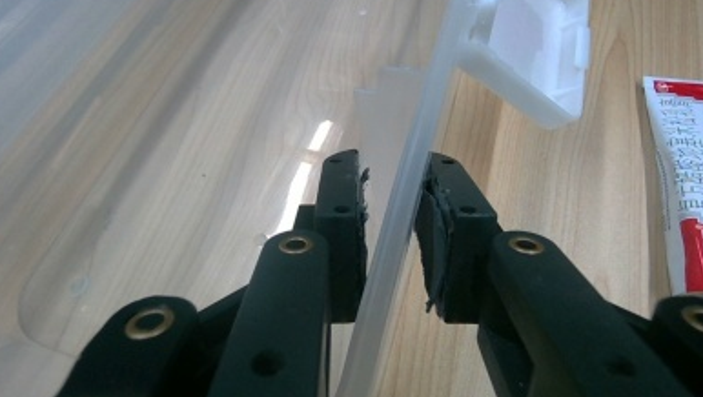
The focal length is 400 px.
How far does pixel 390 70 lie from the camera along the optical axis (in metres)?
0.23

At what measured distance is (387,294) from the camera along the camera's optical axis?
0.09 metres

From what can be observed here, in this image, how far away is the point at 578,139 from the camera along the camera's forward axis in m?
0.19

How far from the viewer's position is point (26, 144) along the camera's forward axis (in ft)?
0.77

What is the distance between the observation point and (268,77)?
23.6 centimetres

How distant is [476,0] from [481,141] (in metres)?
0.11

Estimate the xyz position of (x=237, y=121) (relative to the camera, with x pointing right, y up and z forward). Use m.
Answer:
(-0.064, 0.044, 0.223)

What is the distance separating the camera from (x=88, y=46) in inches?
10.70

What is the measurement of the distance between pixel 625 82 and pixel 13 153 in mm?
344

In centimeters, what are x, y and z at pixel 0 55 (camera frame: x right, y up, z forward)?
(-24.4, 10.0, 27.8)

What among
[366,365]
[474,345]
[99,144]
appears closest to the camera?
[366,365]

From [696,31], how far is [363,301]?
0.25 m

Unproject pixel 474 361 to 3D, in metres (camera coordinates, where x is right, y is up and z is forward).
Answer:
(0.047, -0.062, 0.150)

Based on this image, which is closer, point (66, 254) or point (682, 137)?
point (682, 137)

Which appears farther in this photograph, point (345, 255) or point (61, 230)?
point (61, 230)

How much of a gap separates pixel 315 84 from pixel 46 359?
0.18 meters

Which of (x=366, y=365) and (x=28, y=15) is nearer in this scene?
(x=366, y=365)

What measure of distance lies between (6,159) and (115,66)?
0.08 metres

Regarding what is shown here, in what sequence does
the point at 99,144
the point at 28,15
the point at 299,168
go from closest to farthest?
the point at 299,168
the point at 99,144
the point at 28,15

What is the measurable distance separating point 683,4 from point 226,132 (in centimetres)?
27.3

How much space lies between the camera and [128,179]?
0.700ft

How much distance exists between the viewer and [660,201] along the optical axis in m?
0.17

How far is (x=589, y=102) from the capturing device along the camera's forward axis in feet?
0.65
